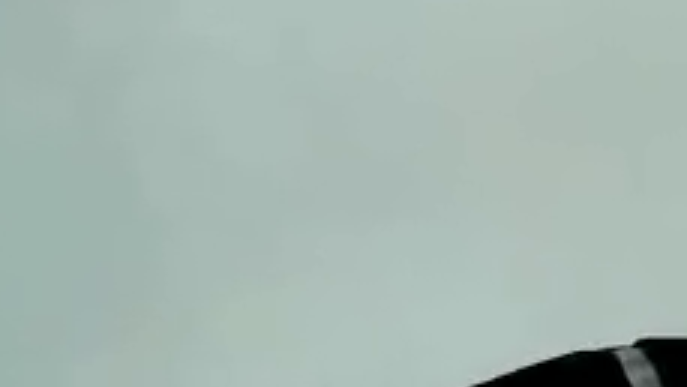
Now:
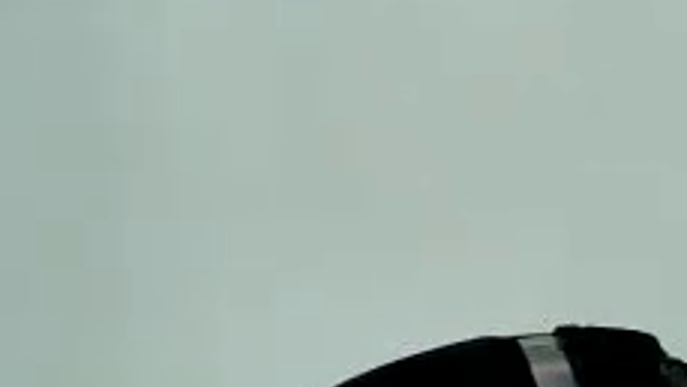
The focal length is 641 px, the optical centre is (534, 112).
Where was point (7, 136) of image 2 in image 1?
[32, 146]
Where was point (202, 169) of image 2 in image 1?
[239, 185]
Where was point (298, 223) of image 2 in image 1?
[339, 240]
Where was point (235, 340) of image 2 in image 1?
[278, 355]
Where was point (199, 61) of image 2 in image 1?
[231, 78]
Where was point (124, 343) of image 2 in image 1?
[163, 358]
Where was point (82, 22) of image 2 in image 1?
[107, 34]
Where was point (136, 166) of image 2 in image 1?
[170, 181]
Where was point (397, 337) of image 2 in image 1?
[441, 352]
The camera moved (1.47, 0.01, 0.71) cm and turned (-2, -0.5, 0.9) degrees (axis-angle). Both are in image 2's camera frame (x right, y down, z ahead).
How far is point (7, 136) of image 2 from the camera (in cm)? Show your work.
Same point in image 1: (32, 146)
Lens distortion: too large to triangulate
Depth by eye ≈ 20.4 cm
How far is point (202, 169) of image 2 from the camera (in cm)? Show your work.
Same point in image 1: (239, 185)
Lens distortion: too large to triangulate
Depth by eye ≈ 20.6 cm
